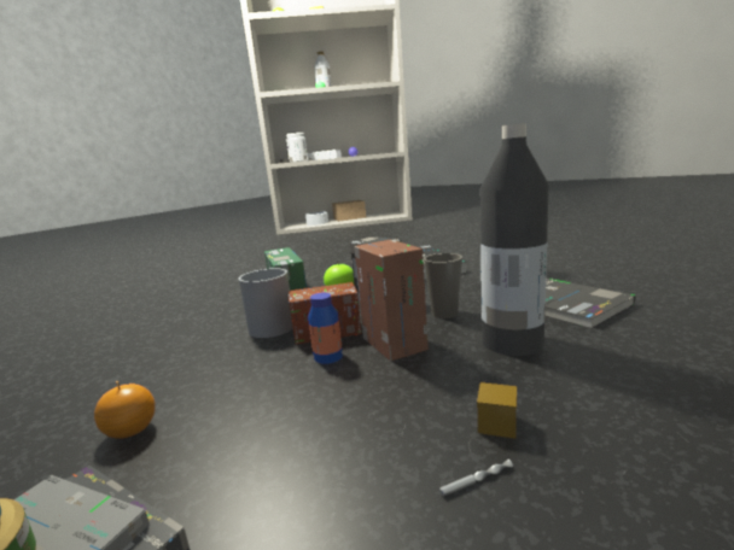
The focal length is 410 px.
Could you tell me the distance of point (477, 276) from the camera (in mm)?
953

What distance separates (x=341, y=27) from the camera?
1.82 m

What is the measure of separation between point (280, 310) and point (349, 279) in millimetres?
212

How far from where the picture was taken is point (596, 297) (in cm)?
71.7

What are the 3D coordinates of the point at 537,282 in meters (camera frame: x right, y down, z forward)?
(0.230, 0.011, 0.552)

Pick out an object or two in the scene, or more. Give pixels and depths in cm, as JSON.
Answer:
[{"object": "mug", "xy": [266, 302], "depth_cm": 70.2}, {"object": "box", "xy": [392, 297], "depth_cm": 57.2}, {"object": "bottle", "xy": [513, 249], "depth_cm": 53.7}]

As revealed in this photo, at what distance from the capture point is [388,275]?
1.843ft

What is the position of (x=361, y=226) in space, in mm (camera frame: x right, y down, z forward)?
(-27, -222, 1851)

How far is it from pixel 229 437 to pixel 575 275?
0.77m

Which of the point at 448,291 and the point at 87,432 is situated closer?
the point at 87,432

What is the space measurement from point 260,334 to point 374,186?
145.0cm

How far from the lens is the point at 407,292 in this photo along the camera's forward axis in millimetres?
581

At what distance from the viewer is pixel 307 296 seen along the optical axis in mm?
681

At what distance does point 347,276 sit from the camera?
0.89 m

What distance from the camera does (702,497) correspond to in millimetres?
329

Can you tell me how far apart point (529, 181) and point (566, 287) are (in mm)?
346

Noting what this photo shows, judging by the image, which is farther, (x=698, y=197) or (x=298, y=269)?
(x=698, y=197)

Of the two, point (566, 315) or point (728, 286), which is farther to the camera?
point (728, 286)
